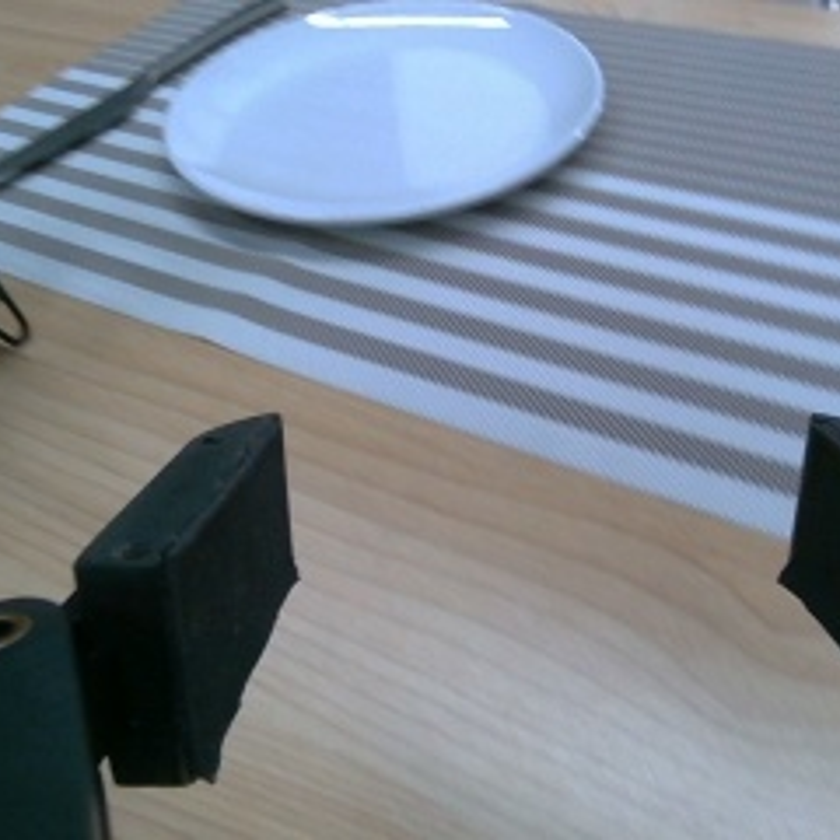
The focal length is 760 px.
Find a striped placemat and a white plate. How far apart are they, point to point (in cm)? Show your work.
Striped placemat: at (621, 320), depth: about 26.7 cm
White plate: at (376, 113), depth: about 36.2 cm
Gap across the image: about 14.8 cm
Depth gap = 36.2 - 26.7 = 9.5 cm
Total distance = sqrt(gap across the image^2 + depth gap^2) = sqrt(14.8^2 + 9.5^2) = 17.6 cm
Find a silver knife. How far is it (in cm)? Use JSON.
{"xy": [113, 110], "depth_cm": 38.4}
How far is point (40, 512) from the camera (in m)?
0.232
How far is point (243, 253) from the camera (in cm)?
30.7
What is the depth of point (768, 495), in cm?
21.8
